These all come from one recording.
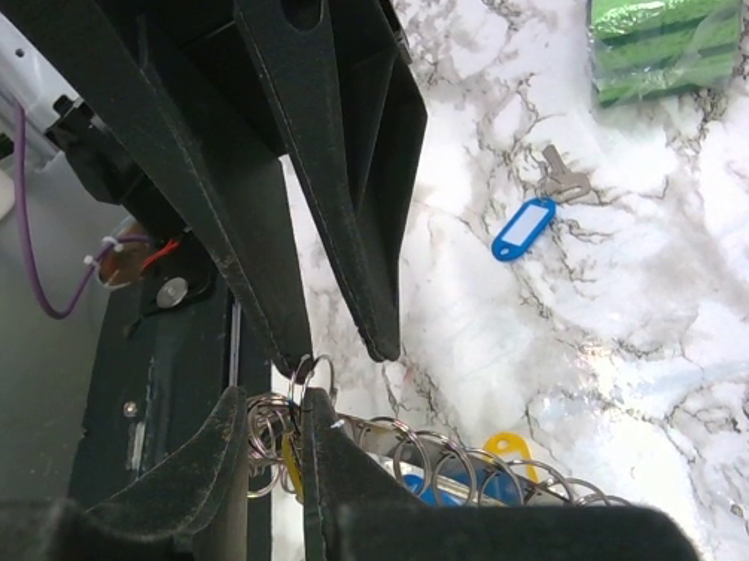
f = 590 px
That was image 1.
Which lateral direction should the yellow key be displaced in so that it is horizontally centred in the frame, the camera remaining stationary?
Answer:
left
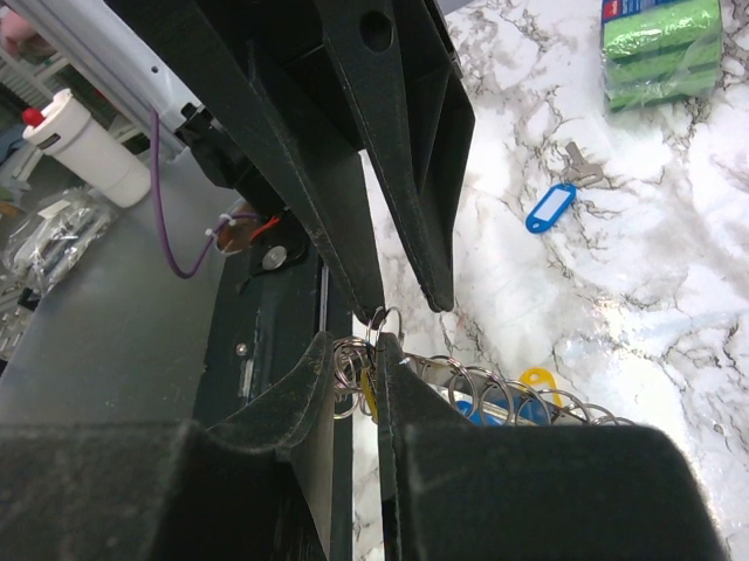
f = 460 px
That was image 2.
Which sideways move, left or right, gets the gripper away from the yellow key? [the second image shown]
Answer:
left
